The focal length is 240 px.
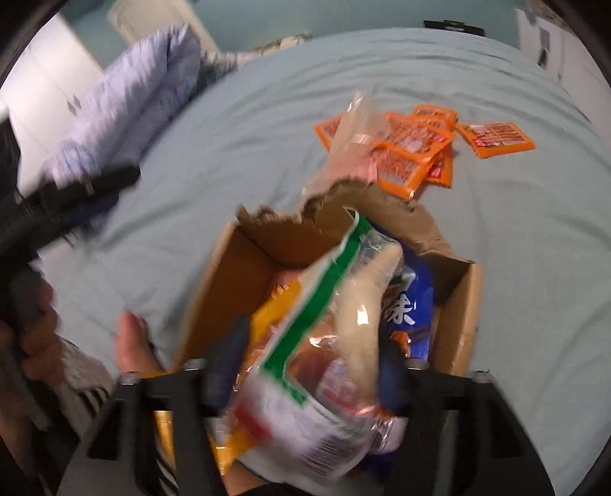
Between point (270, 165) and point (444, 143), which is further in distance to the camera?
point (270, 165)

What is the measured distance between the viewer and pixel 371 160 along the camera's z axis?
254 mm

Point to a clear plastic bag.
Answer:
(355, 130)

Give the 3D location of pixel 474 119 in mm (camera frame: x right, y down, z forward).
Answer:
(248, -200, 238)

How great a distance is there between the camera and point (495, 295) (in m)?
0.150

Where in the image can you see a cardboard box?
[214, 301]

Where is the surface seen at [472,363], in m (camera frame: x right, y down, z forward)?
(0.129, 0.082, 0.136)

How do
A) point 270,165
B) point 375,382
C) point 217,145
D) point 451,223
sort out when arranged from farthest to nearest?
point 217,145, point 270,165, point 451,223, point 375,382

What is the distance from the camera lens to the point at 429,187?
22.0 centimetres

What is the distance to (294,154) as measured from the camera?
32.2cm

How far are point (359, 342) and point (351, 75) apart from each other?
0.530m

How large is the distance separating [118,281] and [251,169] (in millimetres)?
342

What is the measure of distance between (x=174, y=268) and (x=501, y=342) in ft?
1.287

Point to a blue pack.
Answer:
[411,305]

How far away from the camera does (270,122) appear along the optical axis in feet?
1.297

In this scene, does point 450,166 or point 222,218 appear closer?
point 450,166

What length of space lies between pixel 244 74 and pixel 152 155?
1.446 feet

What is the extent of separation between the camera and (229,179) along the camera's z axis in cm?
35.1

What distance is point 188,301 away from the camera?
0.275 m

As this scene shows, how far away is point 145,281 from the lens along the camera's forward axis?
32.5 centimetres
